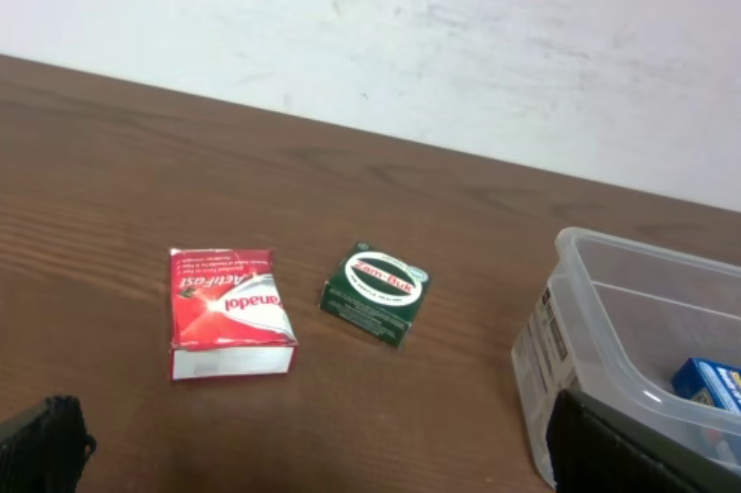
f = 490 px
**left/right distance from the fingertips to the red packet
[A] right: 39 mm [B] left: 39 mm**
B

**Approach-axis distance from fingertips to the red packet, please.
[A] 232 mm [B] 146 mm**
B

